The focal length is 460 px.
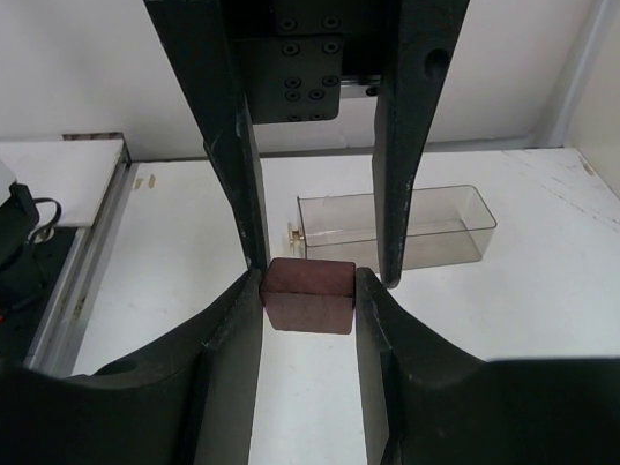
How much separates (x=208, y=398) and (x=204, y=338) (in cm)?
1.2

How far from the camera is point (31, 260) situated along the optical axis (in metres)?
0.491

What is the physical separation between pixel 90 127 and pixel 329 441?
24.19 inches

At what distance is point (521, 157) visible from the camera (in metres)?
0.703

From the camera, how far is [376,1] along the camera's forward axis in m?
0.136

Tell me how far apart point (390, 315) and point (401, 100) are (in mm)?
72

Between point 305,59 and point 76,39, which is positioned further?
point 76,39

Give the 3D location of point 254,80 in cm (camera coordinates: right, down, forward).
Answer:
(-1.8, -5.0, 14.9)

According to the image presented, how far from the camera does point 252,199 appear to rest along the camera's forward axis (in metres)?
0.152

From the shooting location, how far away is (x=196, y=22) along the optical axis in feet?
0.382

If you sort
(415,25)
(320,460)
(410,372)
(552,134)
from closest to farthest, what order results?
(410,372) → (415,25) → (320,460) → (552,134)

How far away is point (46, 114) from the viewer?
2.359 feet

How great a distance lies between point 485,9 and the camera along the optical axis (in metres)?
0.648

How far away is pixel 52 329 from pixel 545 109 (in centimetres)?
81.6

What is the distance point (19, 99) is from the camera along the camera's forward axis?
2.288ft

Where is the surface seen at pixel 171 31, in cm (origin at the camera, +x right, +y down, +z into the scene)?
(-3.6, -5.2, 11.7)

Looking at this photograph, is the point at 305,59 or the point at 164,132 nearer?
the point at 305,59

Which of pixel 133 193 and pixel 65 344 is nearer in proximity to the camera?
pixel 65 344

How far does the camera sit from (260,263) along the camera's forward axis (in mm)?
163

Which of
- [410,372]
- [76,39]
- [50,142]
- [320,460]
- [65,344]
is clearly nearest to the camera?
[410,372]

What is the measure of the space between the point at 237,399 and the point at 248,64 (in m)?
0.099

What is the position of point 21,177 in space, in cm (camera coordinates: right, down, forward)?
(-41.5, -8.0, 66.3)

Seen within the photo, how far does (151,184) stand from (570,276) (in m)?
0.568
